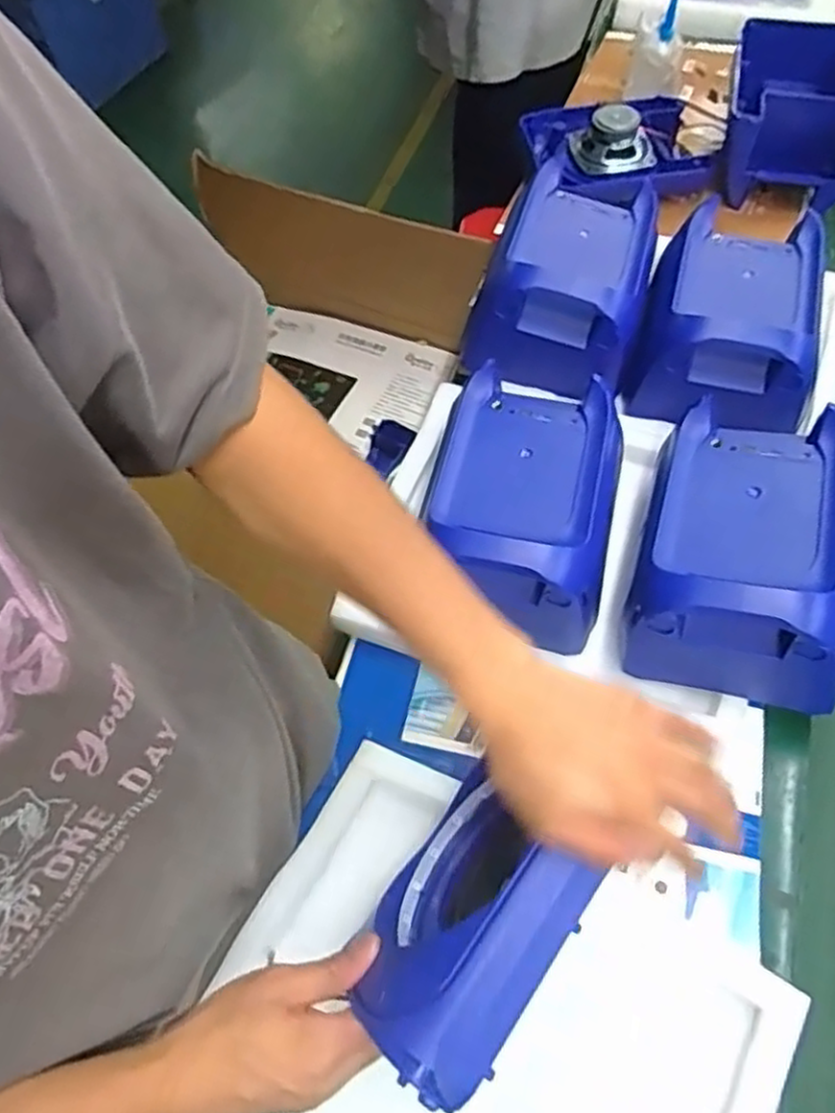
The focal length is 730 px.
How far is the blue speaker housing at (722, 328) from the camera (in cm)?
70.8
